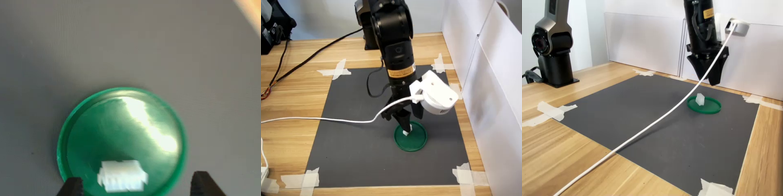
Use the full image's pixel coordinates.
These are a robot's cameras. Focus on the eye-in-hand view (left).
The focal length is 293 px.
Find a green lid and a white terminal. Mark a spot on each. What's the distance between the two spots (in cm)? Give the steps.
Green lid: at (127, 116), depth: about 20.0 cm
White terminal: at (122, 177), depth: about 19.7 cm
Difference in the image plane: about 4.1 cm
Depth difference = 20.0 - 19.7 = 0.3 cm
Total distance = sqrt(difference in the image plane^2 + depth difference^2) = sqrt(4.1^2 + 0.3^2) = 4.1 cm
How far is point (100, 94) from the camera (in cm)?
19.3
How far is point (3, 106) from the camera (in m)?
0.192
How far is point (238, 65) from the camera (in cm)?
20.2
